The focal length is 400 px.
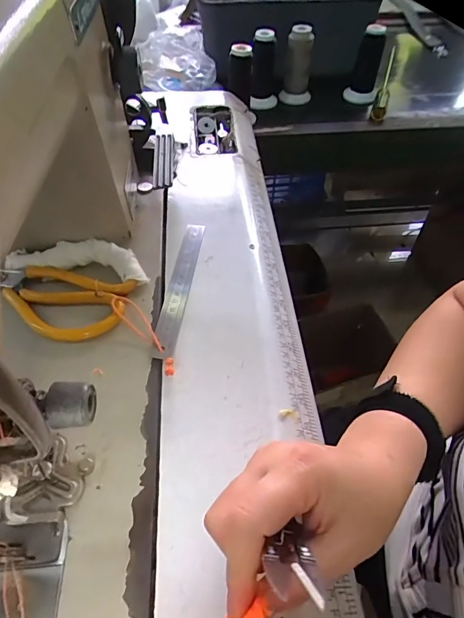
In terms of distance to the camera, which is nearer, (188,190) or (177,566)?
(177,566)

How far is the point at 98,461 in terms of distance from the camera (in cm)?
27.8

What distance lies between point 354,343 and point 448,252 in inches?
20.64

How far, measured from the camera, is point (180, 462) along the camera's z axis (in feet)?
0.914

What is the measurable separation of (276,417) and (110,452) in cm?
12.1

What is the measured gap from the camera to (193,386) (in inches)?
12.43

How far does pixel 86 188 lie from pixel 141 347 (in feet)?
0.513

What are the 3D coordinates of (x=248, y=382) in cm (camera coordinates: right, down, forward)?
(1.3, 5.8, 31.9)

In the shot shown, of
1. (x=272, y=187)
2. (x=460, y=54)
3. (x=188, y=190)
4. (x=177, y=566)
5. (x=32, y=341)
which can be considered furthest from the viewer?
(x=272, y=187)

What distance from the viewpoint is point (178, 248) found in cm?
43.0

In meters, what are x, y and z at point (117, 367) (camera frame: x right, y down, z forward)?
(-0.092, 0.047, 0.327)

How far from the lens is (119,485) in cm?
26.8

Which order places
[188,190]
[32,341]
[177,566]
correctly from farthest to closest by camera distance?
[188,190]
[32,341]
[177,566]

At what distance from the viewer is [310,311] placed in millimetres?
1065

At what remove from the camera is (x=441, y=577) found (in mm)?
299

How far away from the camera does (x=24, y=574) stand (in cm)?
23.7

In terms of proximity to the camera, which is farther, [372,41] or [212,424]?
[372,41]

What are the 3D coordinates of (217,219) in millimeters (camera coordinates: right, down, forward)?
(-16, -99, 444)

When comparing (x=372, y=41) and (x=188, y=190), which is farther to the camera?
(x=372, y=41)

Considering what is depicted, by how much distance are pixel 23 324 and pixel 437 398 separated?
1.097 feet

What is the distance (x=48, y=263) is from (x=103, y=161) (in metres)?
0.109

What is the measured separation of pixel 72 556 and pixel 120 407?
9.8 centimetres

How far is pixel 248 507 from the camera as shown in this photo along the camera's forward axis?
17.7cm
